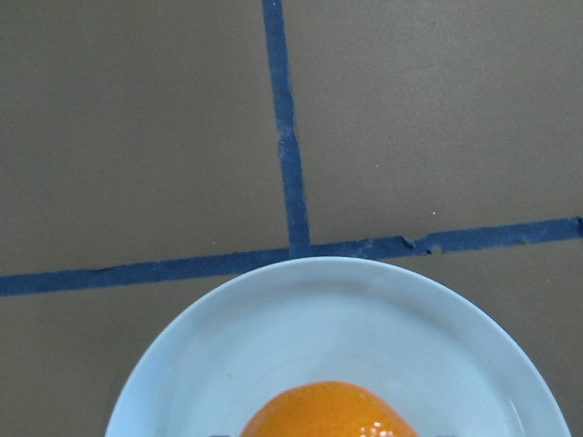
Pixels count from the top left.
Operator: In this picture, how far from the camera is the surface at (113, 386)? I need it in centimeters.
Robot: 19.9 cm
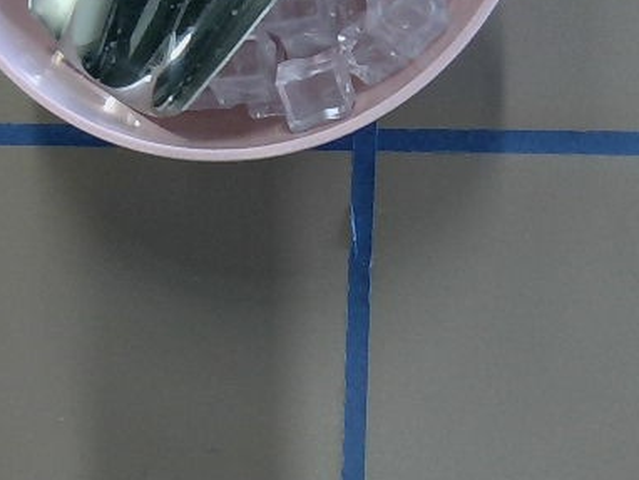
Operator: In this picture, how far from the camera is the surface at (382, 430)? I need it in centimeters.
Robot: 33.7 cm
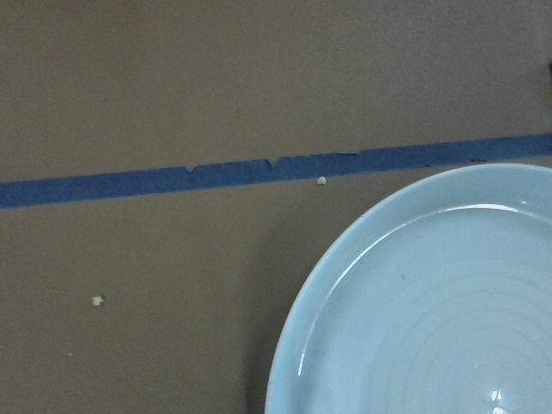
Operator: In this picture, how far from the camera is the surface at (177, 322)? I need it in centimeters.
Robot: 16.0 cm
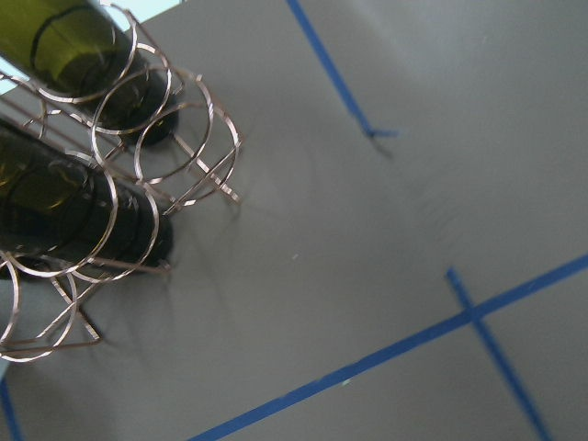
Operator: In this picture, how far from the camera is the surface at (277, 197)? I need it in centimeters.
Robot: 38.1 cm
